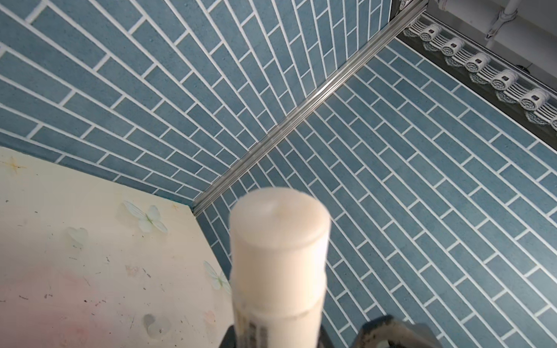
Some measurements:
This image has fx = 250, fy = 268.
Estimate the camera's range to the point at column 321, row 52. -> 28.8 inches
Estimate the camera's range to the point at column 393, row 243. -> 26.0 inches
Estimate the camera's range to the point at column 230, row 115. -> 26.8 inches
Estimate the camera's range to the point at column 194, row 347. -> 17.7 inches
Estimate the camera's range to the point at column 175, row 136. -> 24.3 inches
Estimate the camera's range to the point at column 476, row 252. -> 23.8 inches
